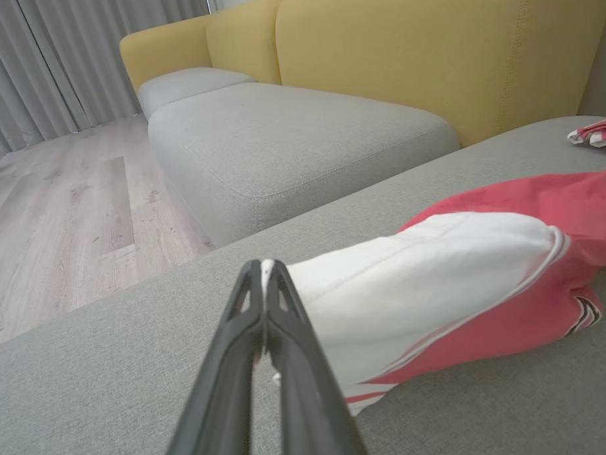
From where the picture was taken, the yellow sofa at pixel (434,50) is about 32in away.
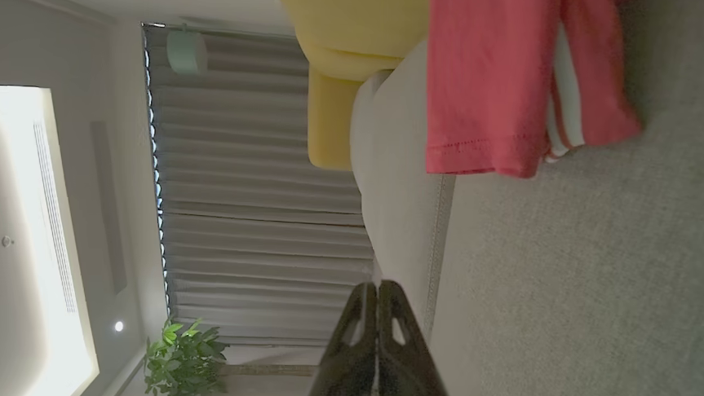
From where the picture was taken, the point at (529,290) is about 8in away.
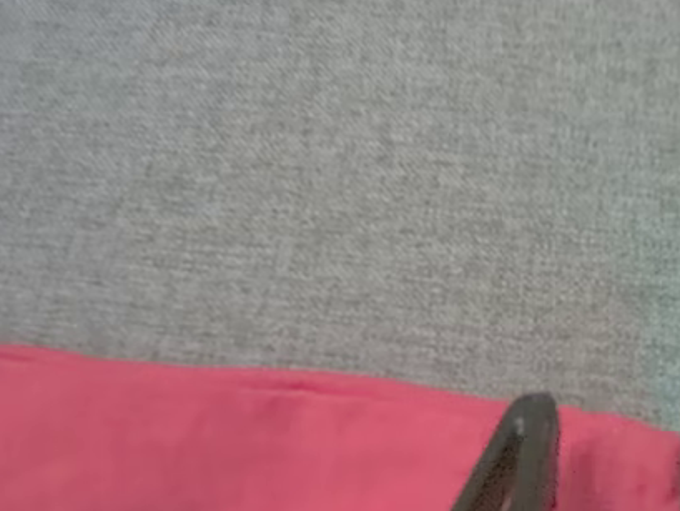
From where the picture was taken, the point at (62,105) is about 6in away.
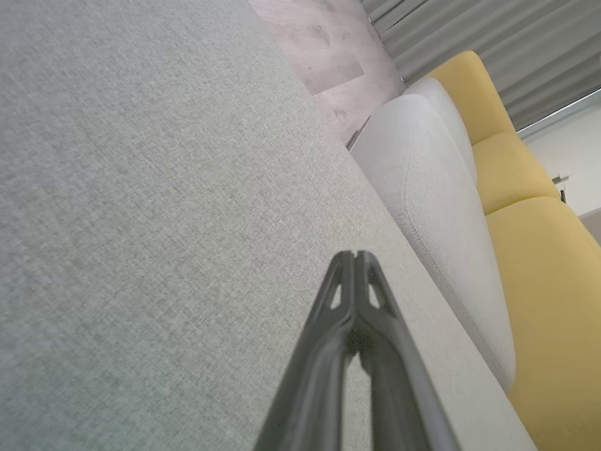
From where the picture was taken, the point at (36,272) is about 5in away.
